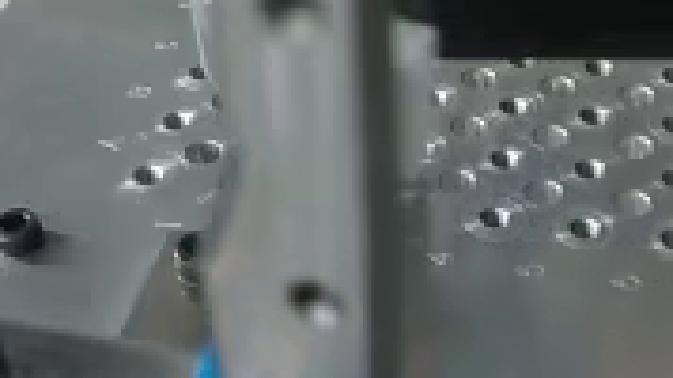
Q1. I'm trying to figure out if the spot at pixel column 497, row 357 or the spot at pixel column 43, row 66 is closer to the camera. Which?
A1. spot at pixel column 497, row 357

Q2. Work out how far the spot at pixel column 633, row 236 is from the camera's viewpoint. (in mm) Number only.
A2. 249

Q3. Need depth of the spot at pixel column 47, row 190 from the camera. (in mm) Number only.
A3. 268

Q4. depth of the spot at pixel column 66, row 164
(in mm) Number only.
A4. 274

Q5. dist the spot at pixel column 47, row 190 to the spot at pixel column 43, row 66 in mm? Number only.
A5. 49

